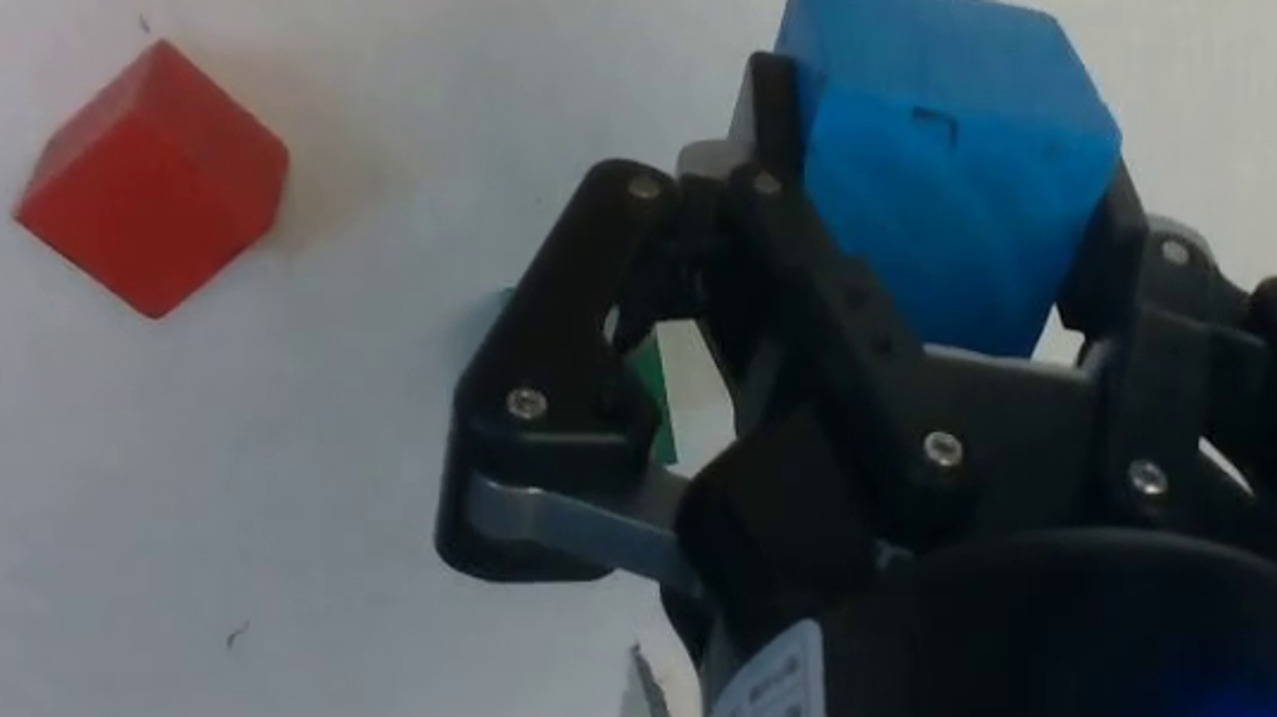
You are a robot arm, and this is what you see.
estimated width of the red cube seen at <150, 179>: 6.4 centimeters
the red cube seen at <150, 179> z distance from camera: 39.6 centimeters
